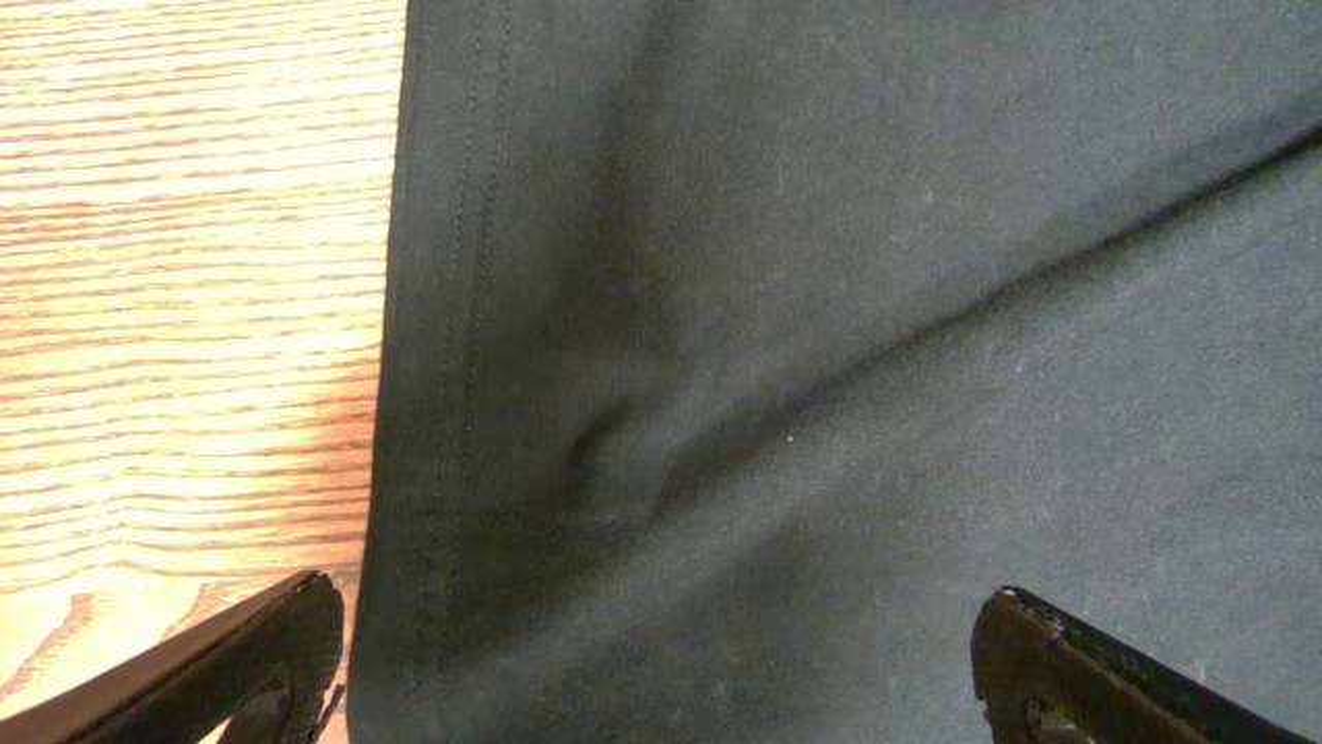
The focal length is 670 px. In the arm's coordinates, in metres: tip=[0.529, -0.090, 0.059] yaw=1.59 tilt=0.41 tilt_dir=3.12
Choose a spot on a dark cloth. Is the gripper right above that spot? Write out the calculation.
Dark cloth: pixel (856, 271)
Where the gripper would land: (654, 504)
Offset right in the image ≈ 0.046 m
Offset up in the image ≈ 0.054 m
Image right, in the arm's axes = (cos(yaw), sin(yaw)) = (cos(1.59), sin(1.59)) = (-0.019, 1.000)
Image up, in the arm's axes = (-sin(yaw), cos(yaw)) = (-1.000, -0.019)
Move = offset right × image right + offset up × image up = 0.046 × (-0.019, 1.000) + 0.054 × (-1.000, -0.019) = (-0.055, 0.045) m
Goal = tip + move = (0.529, -0.090) + (-0.055, 0.045) = (0.474, -0.045) m
Distance to move = √((-0.055)² + 0.045²) = 0.071 m
Lined up (within 0.02 m)? 0.071 ≥ 0.02, so no
